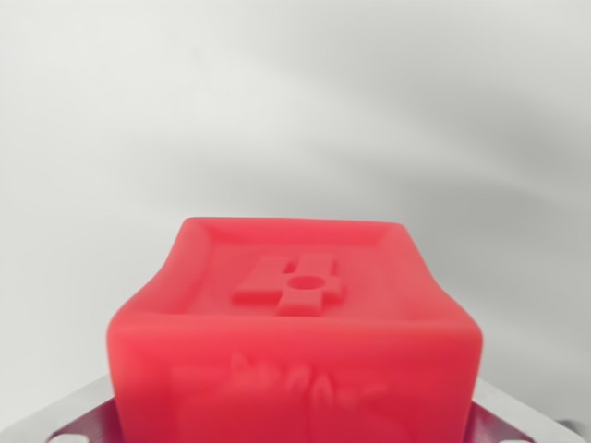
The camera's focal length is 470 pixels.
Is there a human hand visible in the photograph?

No, there is not.

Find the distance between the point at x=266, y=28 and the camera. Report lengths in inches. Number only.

9.2

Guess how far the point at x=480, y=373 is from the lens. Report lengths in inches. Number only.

11.3

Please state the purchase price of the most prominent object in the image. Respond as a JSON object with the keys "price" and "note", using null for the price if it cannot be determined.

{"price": null, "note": "The price cannot be determined from the photograph."}

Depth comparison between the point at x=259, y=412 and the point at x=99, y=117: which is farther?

point at x=99, y=117

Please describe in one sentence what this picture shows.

The picture shows a red block with a raised design on its recessed face, seen close up between the jaws of a gripper against a plain, pale background.

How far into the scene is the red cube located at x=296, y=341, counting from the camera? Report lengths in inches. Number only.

2.7

